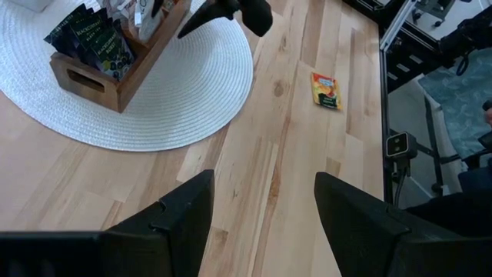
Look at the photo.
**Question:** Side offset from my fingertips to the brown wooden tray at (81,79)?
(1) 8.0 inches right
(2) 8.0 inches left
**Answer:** 2

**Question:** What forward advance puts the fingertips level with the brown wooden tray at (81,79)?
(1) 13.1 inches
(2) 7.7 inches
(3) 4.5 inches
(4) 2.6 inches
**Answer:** 2

